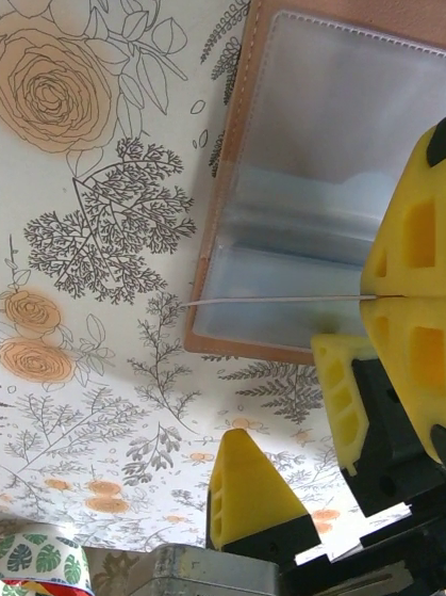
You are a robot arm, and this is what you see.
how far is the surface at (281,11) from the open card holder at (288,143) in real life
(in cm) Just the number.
3.8
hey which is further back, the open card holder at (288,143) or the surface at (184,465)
surface at (184,465)
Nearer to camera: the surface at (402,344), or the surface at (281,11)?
surface at (402,344)
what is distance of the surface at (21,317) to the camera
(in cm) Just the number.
20.2
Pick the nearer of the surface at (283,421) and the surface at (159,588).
surface at (159,588)
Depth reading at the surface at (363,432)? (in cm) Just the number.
13.7
